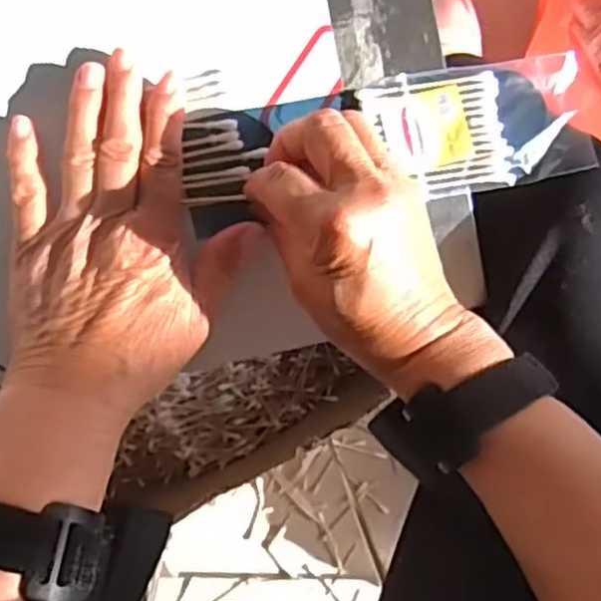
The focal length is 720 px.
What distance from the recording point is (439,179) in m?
0.369

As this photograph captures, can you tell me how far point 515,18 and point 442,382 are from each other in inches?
25.40

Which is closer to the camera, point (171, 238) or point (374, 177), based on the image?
point (374, 177)

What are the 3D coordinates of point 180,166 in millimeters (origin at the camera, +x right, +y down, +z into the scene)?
(-59, -66, 350)

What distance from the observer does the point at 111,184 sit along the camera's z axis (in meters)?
0.335

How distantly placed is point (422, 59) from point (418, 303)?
138 millimetres

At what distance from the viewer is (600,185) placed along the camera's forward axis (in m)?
0.359

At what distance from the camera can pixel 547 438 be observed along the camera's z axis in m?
0.288

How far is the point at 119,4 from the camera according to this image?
1.147 ft

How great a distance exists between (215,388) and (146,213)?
1.378ft

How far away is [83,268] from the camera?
32.9 centimetres

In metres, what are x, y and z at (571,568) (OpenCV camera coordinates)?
(0.103, 0.101, 0.275)

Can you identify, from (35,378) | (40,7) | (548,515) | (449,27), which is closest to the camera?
(548,515)

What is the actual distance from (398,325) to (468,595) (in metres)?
0.143

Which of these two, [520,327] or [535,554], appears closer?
[535,554]

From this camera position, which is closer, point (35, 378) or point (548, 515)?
point (548, 515)

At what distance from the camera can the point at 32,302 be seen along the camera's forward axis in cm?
32.9

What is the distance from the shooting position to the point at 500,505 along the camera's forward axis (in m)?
0.296

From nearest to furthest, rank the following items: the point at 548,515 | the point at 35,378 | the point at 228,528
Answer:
the point at 548,515, the point at 35,378, the point at 228,528

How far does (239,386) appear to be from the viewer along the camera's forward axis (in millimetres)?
738

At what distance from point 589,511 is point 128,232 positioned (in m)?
0.225

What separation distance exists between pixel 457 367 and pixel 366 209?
0.258ft

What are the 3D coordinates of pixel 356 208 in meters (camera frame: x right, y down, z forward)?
(0.023, -0.038, 0.293)
